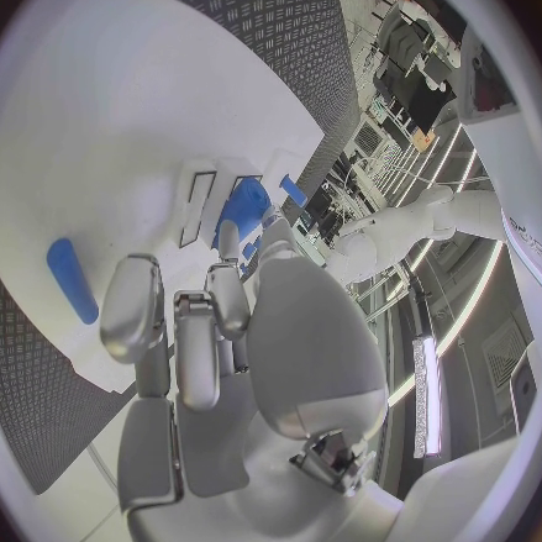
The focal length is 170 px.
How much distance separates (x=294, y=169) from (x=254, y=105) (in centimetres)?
17.1

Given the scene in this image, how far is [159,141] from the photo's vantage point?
0.065 metres

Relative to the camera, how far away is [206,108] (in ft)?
0.244

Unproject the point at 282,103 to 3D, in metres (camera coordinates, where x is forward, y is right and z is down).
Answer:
(0.125, 0.012, -0.125)

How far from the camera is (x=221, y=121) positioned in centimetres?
9.0

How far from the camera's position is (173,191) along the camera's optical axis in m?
0.094

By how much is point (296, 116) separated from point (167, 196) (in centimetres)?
15.8

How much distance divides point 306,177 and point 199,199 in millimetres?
339

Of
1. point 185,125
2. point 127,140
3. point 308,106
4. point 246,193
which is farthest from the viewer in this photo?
point 308,106

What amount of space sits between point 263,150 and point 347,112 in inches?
12.34

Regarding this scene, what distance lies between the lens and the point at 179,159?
8.3cm

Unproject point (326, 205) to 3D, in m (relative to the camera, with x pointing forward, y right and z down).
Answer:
(1.790, 0.636, -0.595)

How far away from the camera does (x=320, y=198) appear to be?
1802 millimetres

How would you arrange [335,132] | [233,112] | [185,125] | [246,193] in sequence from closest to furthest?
[185,125]
[233,112]
[246,193]
[335,132]

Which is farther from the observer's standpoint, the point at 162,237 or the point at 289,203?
the point at 289,203

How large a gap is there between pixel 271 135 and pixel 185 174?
99mm

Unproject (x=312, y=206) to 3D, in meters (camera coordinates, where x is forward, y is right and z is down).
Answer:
(1.819, 0.482, -0.584)

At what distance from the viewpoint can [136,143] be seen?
54mm

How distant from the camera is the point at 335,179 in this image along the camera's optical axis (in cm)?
74.9

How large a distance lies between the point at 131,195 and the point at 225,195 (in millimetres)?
71

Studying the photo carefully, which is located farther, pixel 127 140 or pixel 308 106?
pixel 308 106

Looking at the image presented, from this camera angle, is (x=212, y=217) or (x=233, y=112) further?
(x=212, y=217)

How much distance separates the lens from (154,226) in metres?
0.097
